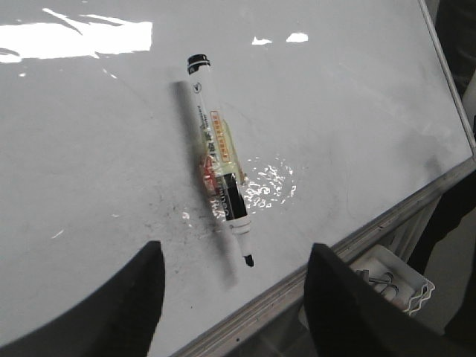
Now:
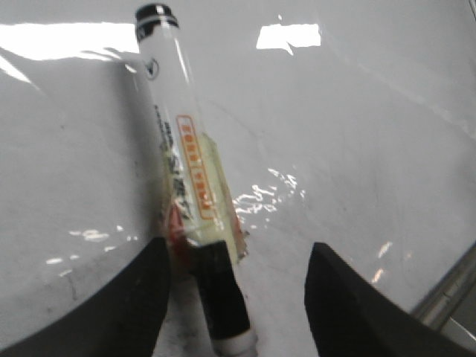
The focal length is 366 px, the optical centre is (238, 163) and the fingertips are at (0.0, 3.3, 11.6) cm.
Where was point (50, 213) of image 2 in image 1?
[148, 159]
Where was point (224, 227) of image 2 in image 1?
[233, 166]
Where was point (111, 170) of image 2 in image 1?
[174, 139]
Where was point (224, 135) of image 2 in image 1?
[232, 121]
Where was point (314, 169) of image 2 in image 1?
[288, 142]
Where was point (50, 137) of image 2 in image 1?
[146, 122]
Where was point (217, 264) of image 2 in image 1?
[230, 183]
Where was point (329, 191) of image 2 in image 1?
[297, 156]
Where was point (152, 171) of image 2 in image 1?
[194, 140]
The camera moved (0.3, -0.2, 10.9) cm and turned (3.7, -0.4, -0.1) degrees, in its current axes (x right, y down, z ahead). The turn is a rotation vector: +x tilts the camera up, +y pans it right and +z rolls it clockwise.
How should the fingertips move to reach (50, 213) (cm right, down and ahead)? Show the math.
In image 1: (148, 159)
Lens distortion: small
Without the rotation = (148, 159) rotated by (-3.7, 0.4, 0.1) degrees = (151, 182)
Parallax in x = 151 - 50 = 101 px
Pixels from centre = 151 - 238 = -87 px
Depth = (focal length × move right - pixels from centre × move ahead) / parallax = (366 × 0.3 - (-87) × 10.9) / 101 = (109.8 - (-948.3)) / 101 = 1058.1 / 101 = 10.5 cm
Right of the camera = (x - centre x) × depth / focal length = (50 - 238) × 10.5 / 366 = -5.4 cm
Down from the camera = (y - centre y) × depth / focal length = (213 - 163) × 10.5 / 366 = 1.4 cm
Offset = (right, down, depth) - fingertips = (-5.4, 1.4, 10.5) - (0.0, 3.3, 11.6) = (-5.4, -1.9, -1.1) cm
Between the fingers? no
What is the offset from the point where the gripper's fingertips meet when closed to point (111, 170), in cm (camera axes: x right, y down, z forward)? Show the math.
In image 1: (174, 139)
Lens distortion: small
Without the rotation = (174, 139) rotated by (-3.7, 0.4, 0.1) degrees = (177, 163)
Parallax in x = 177 - 111 = 66 px
Pixels from centre = 177 - 238 = -61 px
Depth = (focal length × move right - pixels from centre × move ahead) / parallax = (366 × 0.3 - (-61) × 10.9) / 66 = (109.8 - (-664.9)) / 66 = 774.7 / 66 = 11.7 cm
Right of the camera = (x - centre x) × depth / focal length = (111 - 238) × 11.7 / 366 = -4.1 cm
Down from the camera = (y - centre y) × depth / focal length = (170 - 163) × 11.7 / 366 = 0.2 cm
Offset = (right, down, depth) - fingertips = (-4.1, 0.2, 11.7) - (0.0, 3.3, 11.6) = (-4.1, -3.1, 0.1) cm
Between the fingers? no
